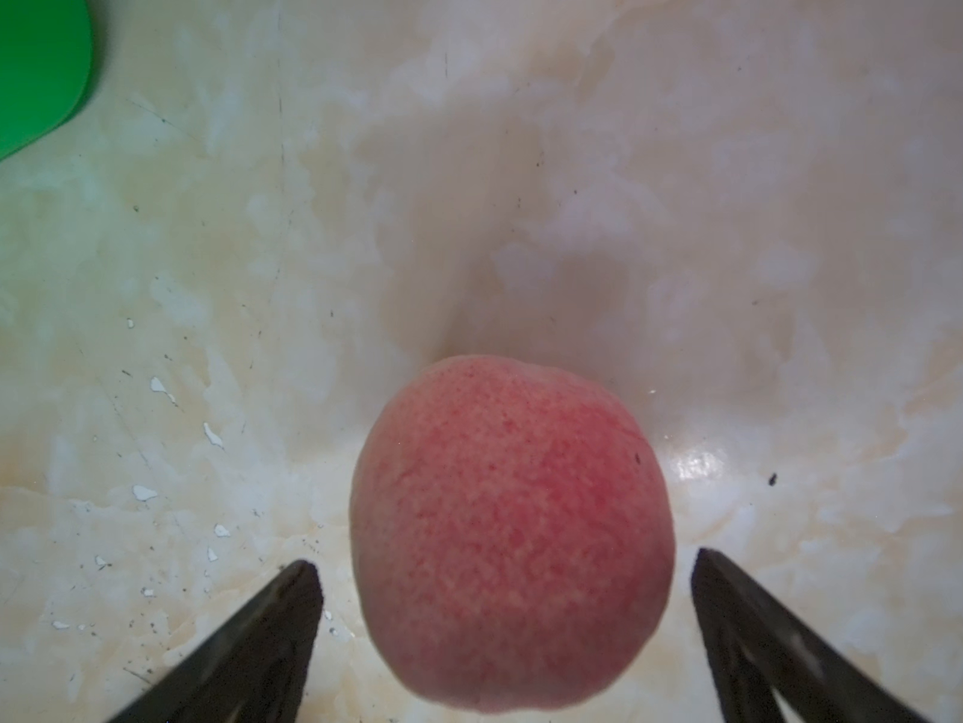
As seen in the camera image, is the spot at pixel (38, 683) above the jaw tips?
No.
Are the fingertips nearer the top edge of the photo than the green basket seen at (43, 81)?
No.
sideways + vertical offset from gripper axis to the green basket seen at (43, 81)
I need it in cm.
14.9 cm to the left; 10.2 cm up.
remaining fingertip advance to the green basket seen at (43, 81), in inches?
3.4 in.
